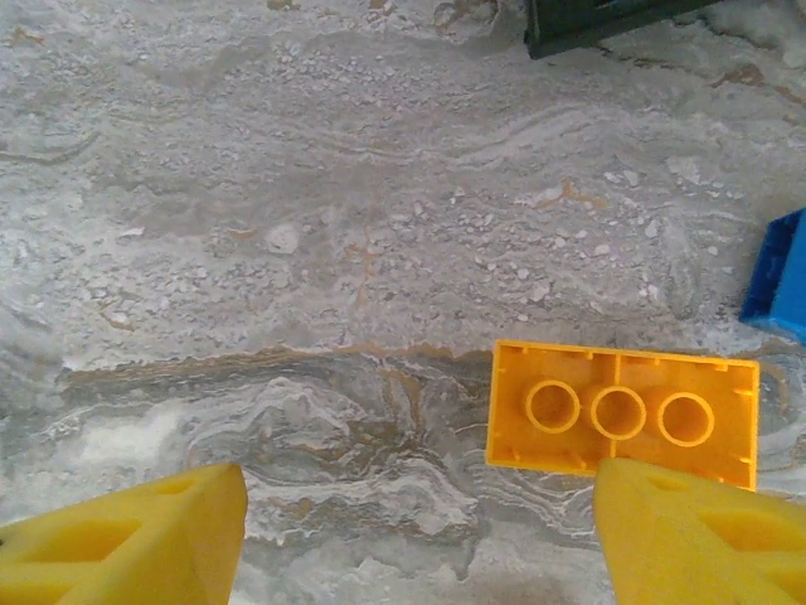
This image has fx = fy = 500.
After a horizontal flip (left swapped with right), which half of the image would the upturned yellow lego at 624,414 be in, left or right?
Left

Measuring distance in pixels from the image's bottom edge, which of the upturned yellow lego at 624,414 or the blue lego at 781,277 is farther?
The blue lego

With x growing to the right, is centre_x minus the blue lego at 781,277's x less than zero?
Yes

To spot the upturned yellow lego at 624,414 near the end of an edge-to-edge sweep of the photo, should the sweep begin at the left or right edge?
Left

